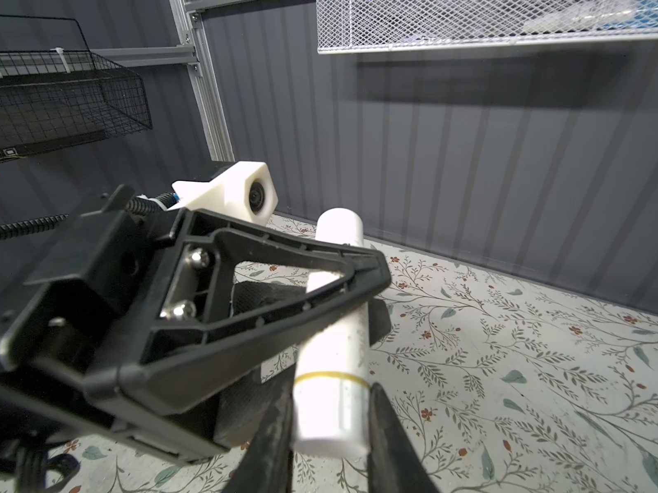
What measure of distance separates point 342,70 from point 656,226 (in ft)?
1.82

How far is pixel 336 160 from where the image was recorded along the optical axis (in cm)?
64.0

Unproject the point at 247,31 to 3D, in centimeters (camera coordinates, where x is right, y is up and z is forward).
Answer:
(-17.9, 44.6, 60.1)

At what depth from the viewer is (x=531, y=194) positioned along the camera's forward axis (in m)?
0.46

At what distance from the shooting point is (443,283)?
51.3 cm

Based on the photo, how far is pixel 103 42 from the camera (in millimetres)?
541

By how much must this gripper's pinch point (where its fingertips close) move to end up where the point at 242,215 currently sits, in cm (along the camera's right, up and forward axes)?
(-5.1, 6.6, 6.7)

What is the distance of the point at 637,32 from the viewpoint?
246mm

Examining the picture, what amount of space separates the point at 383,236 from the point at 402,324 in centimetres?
26.8

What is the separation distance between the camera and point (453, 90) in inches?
17.78

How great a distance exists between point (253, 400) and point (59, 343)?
0.06m

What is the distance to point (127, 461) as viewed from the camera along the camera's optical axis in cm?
32.1

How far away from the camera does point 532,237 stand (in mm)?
497

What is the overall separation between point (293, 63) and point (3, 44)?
46.7 centimetres

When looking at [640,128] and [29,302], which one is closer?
[29,302]

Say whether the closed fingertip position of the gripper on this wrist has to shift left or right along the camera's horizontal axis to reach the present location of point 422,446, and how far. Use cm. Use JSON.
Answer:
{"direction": "right", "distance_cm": 10.4}

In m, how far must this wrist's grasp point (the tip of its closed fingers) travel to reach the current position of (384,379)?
0.32

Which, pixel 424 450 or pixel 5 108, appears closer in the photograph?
pixel 424 450

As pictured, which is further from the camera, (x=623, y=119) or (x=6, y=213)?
(x=6, y=213)

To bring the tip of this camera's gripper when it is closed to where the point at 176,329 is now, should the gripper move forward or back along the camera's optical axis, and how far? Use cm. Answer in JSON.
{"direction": "back", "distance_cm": 1.9}

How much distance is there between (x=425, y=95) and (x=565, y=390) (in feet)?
1.50

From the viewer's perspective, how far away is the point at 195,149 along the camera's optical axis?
754mm

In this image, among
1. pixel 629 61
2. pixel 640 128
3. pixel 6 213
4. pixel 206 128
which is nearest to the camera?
pixel 629 61

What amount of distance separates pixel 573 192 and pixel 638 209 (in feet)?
0.26

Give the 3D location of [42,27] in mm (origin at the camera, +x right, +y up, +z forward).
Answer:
(-487, 349, 465)

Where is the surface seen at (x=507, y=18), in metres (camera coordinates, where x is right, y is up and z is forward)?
(0.207, 0.248, 0.314)

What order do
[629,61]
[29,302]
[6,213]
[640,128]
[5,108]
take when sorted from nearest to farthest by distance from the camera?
[29,302] < [629,61] < [640,128] < [5,108] < [6,213]
